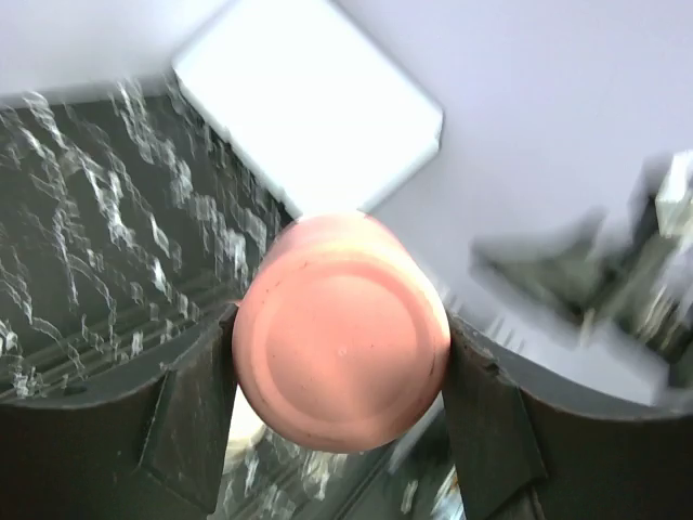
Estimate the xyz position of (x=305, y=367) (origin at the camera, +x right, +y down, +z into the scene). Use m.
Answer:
(-0.012, 0.029, 0.120)

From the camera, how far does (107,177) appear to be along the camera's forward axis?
1.992 ft

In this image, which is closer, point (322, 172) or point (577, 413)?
point (577, 413)

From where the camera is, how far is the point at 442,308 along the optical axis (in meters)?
0.125

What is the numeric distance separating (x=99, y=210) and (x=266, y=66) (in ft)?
1.217

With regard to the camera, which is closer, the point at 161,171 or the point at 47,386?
the point at 47,386

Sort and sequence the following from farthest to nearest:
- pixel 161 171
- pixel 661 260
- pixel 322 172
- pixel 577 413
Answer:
pixel 322 172
pixel 161 171
pixel 661 260
pixel 577 413

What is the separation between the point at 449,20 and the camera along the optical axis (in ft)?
2.150

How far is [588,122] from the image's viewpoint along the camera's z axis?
599 millimetres

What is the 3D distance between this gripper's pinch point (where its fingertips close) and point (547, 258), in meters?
0.208

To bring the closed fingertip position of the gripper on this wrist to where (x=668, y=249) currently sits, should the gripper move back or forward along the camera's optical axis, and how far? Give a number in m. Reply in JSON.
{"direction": "forward", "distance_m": 0.126}

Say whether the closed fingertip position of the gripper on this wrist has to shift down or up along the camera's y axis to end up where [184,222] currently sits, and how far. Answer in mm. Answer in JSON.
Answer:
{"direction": "up", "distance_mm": 81}

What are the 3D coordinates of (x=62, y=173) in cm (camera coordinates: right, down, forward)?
(-39.6, -12.5, 57.8)

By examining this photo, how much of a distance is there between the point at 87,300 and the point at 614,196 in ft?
2.415

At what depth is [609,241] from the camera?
0.970ft

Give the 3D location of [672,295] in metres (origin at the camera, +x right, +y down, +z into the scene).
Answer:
(0.228, 0.022, 0.293)

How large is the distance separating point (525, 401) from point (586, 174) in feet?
2.173

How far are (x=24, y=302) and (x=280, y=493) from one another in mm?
370

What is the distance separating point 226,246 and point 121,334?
0.633 feet

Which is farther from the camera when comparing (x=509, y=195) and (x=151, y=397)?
(x=509, y=195)

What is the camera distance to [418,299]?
0.121 m

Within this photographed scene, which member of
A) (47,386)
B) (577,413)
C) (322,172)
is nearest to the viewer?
(577,413)

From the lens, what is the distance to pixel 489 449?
0.315ft

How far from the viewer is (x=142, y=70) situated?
28.81 inches

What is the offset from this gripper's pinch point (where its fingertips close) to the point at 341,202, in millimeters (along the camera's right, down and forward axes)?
(-9, -123, 562)

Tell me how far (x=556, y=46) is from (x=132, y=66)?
0.670 meters

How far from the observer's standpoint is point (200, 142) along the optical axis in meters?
0.719
